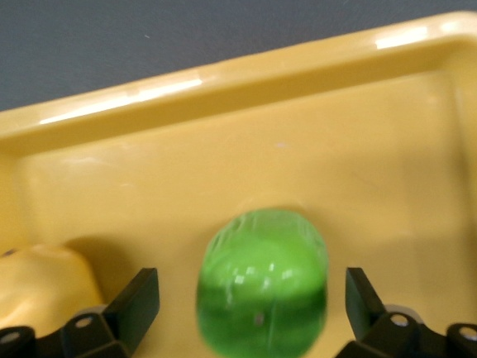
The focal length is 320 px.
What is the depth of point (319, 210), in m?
0.198
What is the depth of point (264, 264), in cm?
13.7
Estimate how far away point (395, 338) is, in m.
0.097
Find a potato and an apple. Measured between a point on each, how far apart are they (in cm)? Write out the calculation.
Potato: pixel (41, 285), depth ≈ 15.0 cm
Apple: pixel (263, 293), depth ≈ 13.5 cm
Difference across the image ≈ 10.5 cm
Depth difference = 15.0 - 13.5 = 1.5 cm
Distance = sqrt(difference across the image^2 + depth difference^2) = sqrt(10.5^2 + 1.5^2) = 10.6 cm
